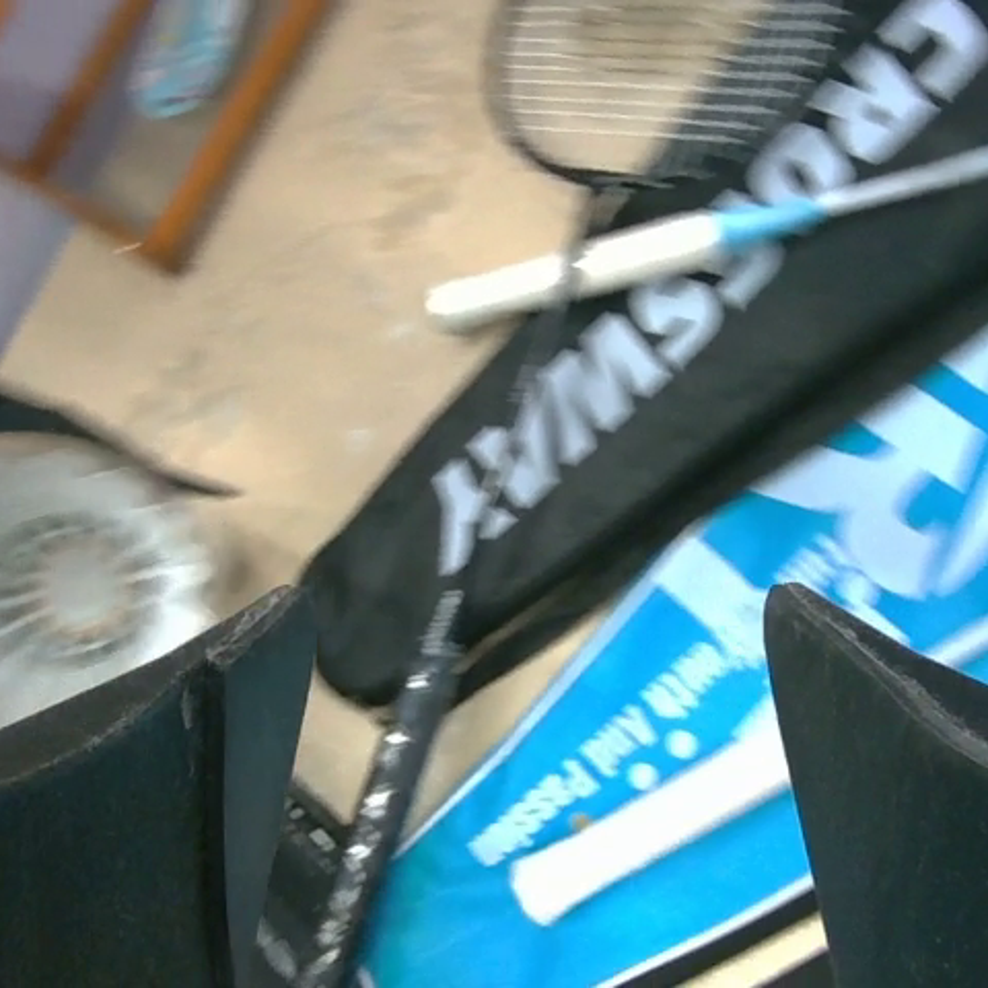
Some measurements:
Q: If this photo were flipped left to right, would the thin dark racket shaft seen at (431, 684) appear to the right or left of the white-wrapped racket handle seen at (661, 248)?
A: right
Q: Which direction, right or left, would a camera pan that heads toward the black cover seen at (910, 272)?
A: right
Q: To widen the gap between the white-wrapped racket handle seen at (661, 248) and the thin dark racket shaft seen at (431, 684) by nudging only the thin dark racket shaft seen at (431, 684), which side of the thin dark racket shaft seen at (431, 684) do you touch, left or right, in the camera's view?
A: right
